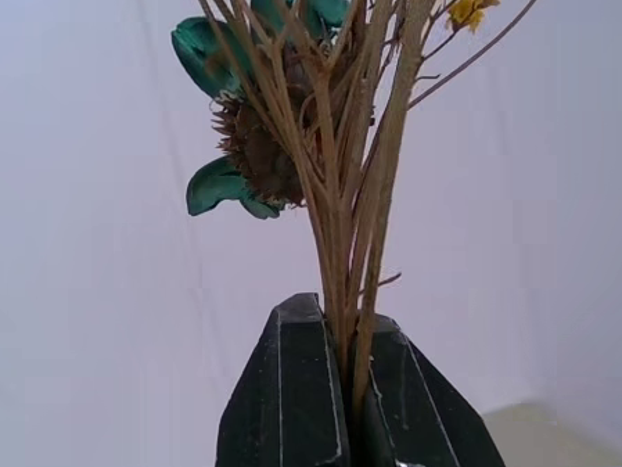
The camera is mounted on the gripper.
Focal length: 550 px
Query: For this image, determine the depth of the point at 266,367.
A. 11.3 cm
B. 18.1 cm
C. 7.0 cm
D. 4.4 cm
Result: C.
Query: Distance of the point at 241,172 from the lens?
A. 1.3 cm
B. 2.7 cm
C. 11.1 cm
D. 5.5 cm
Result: C.
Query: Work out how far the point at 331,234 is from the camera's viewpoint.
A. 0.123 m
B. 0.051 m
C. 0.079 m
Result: C.
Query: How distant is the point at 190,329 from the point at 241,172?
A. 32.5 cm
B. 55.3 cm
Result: B.
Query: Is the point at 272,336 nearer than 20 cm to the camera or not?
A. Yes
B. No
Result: A.
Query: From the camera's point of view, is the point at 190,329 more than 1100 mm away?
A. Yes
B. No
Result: B.
